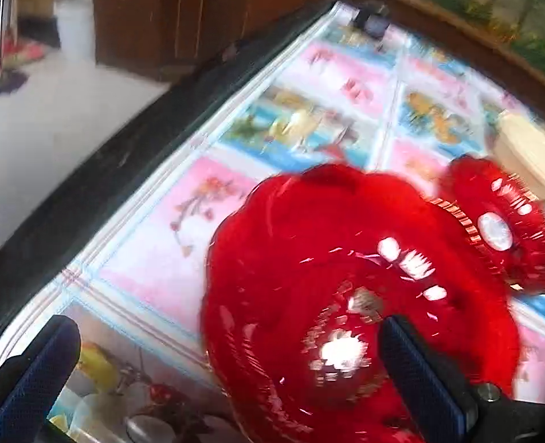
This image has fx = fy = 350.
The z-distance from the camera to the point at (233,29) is 136.1 centimetres.
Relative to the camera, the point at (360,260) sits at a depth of 23.3 centimetres.
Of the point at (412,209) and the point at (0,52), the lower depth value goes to the point at (412,209).
